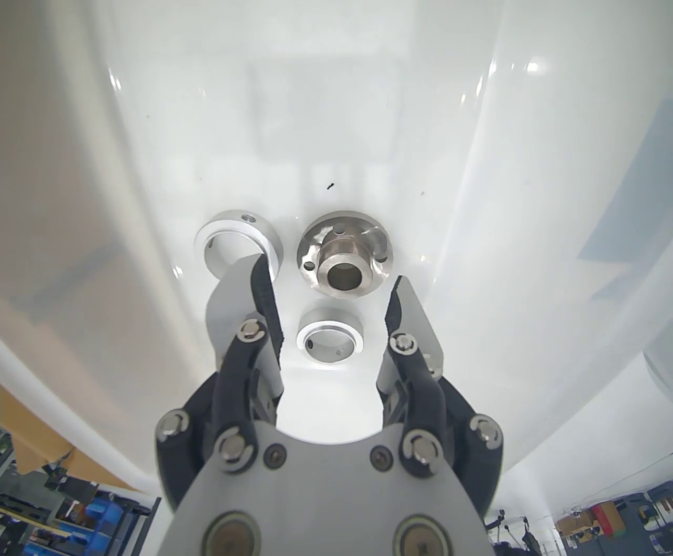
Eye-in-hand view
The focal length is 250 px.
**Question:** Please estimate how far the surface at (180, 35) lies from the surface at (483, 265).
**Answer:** Approximately 19.3 centimetres.

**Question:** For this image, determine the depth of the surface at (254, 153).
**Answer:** That's 12.3 centimetres.

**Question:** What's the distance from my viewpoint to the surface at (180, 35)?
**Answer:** Around 9.6 centimetres.

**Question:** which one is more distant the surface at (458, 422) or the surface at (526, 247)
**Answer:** The surface at (526, 247) is more distant.

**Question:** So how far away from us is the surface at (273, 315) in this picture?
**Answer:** 11.1 centimetres from the camera.

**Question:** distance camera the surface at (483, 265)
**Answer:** Roughly 15.4 centimetres from the viewpoint.

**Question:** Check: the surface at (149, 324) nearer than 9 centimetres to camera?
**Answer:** no

